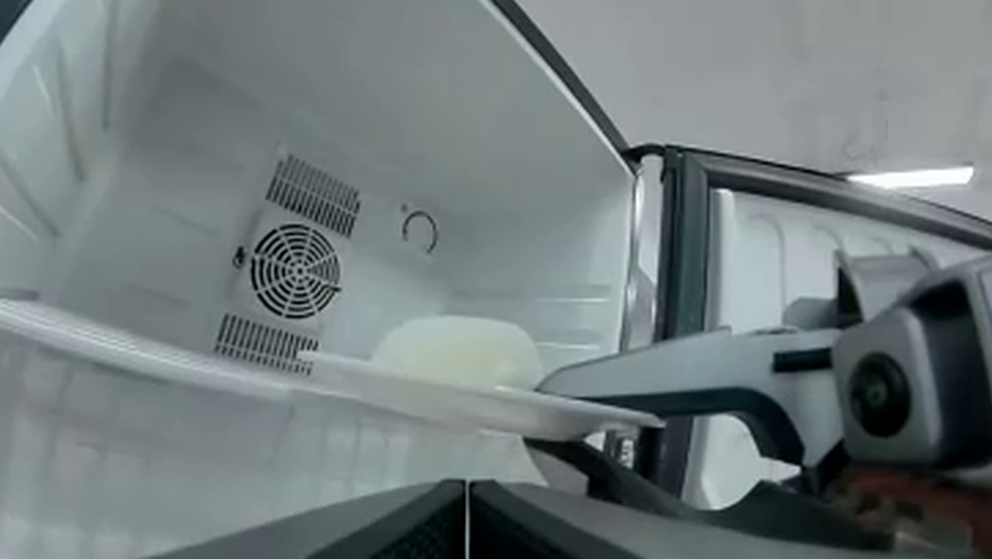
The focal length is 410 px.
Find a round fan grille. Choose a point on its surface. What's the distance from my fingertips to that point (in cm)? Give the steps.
Where the fingertips would meet: at (482, 474), depth ≈ 11.0 cm
Round fan grille: at (297, 278), depth ≈ 34.0 cm
Ahead = object depth - fingertip depth = 34.0 - 11.0 = 23.0 cm
Right of the fingertips ≈ -14.1 cm
Down from the fingertips ≈ -5.9 cm
Straight-line distance = sqrt(ahead^2 + right^2 + down^2) = sqrt(23.0^2 + (-14.1)^2 + (-5.9)^2) = 27.6 cm
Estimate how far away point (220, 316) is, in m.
0.297
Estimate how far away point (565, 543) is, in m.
0.072
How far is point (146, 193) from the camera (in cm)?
26.0
